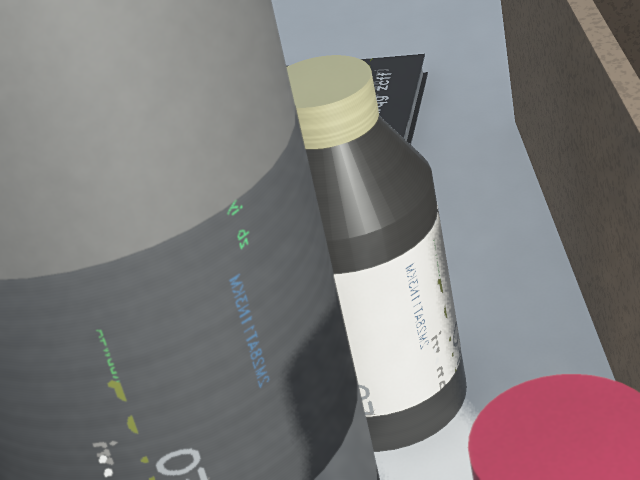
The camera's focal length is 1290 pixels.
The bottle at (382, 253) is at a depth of 36.0 cm.
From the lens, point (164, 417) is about 25.0 cm away.
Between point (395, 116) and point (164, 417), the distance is 31.9 cm.
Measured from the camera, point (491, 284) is 45.9 cm away.
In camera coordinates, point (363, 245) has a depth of 35.7 cm.
